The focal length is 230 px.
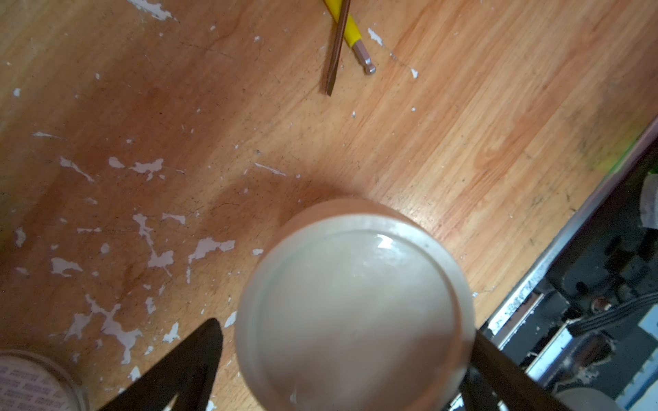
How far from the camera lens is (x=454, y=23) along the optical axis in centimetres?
15.4

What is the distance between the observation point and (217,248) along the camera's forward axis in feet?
0.501

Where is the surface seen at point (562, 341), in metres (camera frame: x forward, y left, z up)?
(0.172, -0.171, -0.100)

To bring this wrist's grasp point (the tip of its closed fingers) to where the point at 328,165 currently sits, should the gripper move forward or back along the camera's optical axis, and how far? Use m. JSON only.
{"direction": "forward", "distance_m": 0.059}

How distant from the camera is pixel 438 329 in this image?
79 millimetres

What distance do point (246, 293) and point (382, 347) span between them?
5.0 cm

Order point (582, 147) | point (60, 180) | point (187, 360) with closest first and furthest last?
1. point (187, 360)
2. point (60, 180)
3. point (582, 147)

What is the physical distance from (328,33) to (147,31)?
0.112 m

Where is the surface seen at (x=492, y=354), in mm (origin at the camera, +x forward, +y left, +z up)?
(73, -50, -46)

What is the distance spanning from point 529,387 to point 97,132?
23.2 cm

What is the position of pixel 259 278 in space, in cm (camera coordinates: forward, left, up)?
(7.6, 2.4, -2.4)

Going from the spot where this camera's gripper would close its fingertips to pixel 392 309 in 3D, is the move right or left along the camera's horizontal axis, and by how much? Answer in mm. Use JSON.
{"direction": "right", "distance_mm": 21}

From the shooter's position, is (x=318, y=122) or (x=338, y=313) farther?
(x=318, y=122)

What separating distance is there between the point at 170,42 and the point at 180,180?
8.0cm

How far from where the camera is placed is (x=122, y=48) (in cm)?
14.2

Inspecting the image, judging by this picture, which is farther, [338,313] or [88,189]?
[88,189]

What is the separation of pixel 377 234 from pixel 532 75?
175 millimetres

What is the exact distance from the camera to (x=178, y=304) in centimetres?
15.3

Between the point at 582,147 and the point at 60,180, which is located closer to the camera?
the point at 60,180

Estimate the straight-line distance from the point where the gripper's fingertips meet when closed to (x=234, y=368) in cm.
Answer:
10.9

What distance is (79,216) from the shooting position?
0.478ft

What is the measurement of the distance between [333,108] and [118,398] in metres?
0.150

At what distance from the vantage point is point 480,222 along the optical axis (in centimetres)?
16.3

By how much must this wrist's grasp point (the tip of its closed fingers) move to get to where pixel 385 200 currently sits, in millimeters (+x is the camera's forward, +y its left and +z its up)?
(63, -36, 49)

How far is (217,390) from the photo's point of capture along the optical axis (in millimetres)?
157

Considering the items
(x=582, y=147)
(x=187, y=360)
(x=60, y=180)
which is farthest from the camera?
(x=582, y=147)

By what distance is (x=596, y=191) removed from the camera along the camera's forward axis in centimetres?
16.7
